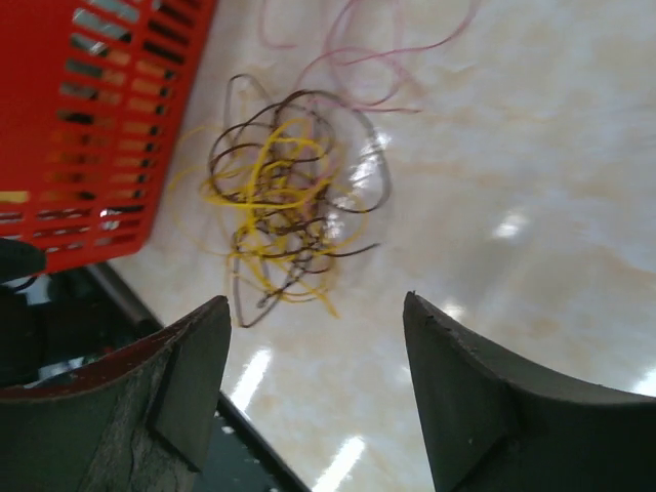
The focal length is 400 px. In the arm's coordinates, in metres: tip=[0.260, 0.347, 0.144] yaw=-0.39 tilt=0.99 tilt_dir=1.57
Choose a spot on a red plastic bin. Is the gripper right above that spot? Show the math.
Red plastic bin: at (96, 79)
Spot straight below the gripper: (416, 282)
Gap right in the picture: about -0.197 m
Gap up in the picture: about 0.137 m
Picture right, in the arm's axes = (cos(yaw), sin(yaw)) = (cos(-0.39), sin(-0.39)) = (0.925, -0.380)
Picture up, in the arm's axes = (-sin(yaw), cos(yaw)) = (0.380, 0.925)
Move = gap right * picture right + gap up * picture up = -0.197 * (0.925, -0.380) + 0.137 * (0.380, 0.925) = (-0.130, 0.202) m
Target = tip + move = (0.260, 0.347) + (-0.130, 0.202) = (0.130, 0.549) m
Length of the move = sqrt((-0.130)^2 + 0.202^2) = 0.240 m
Lined up (within 0.02 m)? 0.240 >= 0.02, so no
